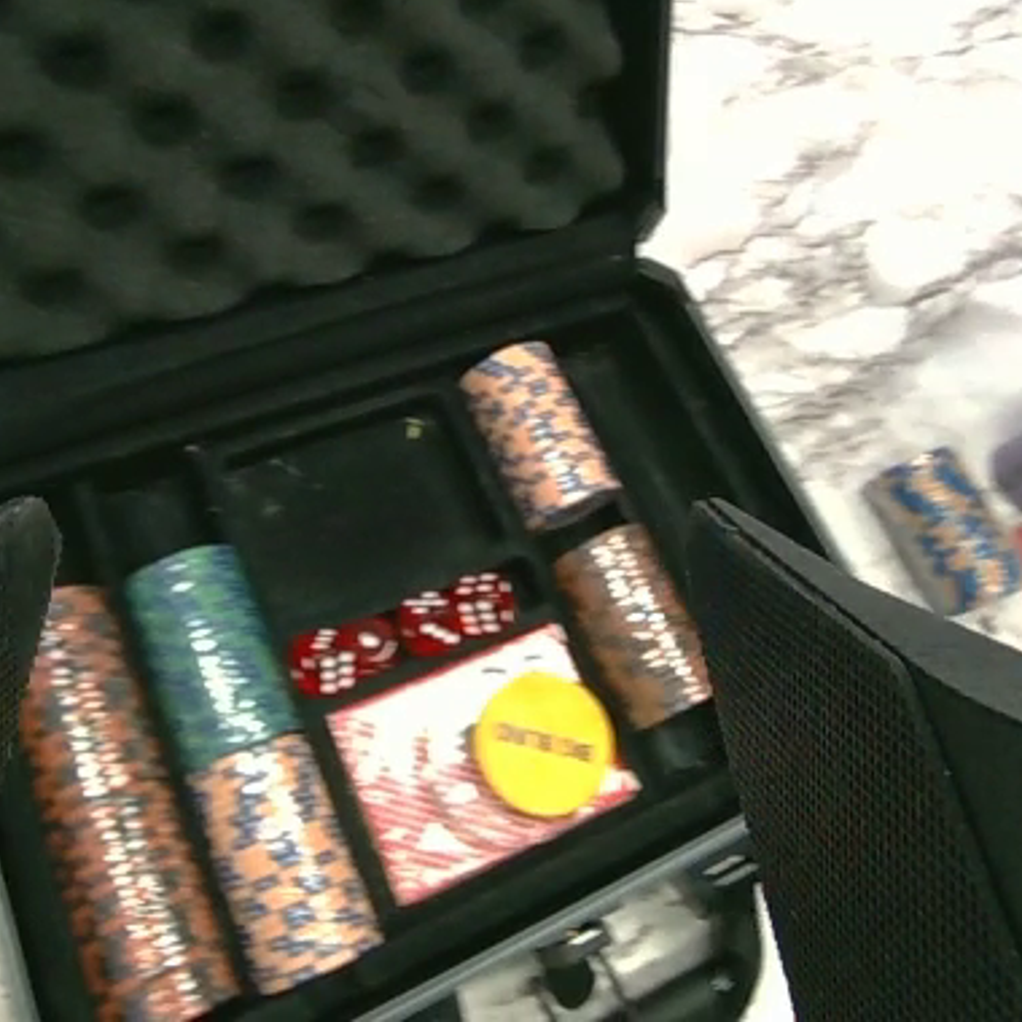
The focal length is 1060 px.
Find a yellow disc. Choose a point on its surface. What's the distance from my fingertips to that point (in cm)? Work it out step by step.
Where the fingertips would meet: pixel (367, 523), depth ~ 14.9 cm
Yellow disc: pixel (544, 743), depth ~ 35.6 cm
Ahead = object depth - fingertip depth = 35.6 - 14.9 = 20.7 cm
Right of the fingertips ~ 5.0 cm
Down from the fingertips ~ 10.1 cm
Total distance = sqrt(ahead**2 + right**2 + down**2) = sqrt(20.7**2 + 5.0**2 + 10.1**2) = 23.6 cm
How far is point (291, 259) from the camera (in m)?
0.397
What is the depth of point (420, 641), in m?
0.381
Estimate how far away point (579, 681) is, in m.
0.384
